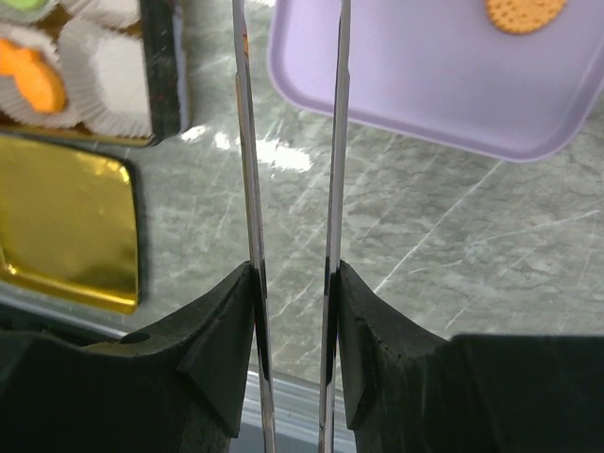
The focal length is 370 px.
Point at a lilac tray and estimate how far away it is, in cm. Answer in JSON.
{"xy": [437, 75], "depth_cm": 26.0}
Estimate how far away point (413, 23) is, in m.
0.249
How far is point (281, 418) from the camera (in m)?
0.444
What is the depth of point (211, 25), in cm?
27.3
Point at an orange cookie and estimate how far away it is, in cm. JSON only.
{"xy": [512, 16], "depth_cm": 22.8}
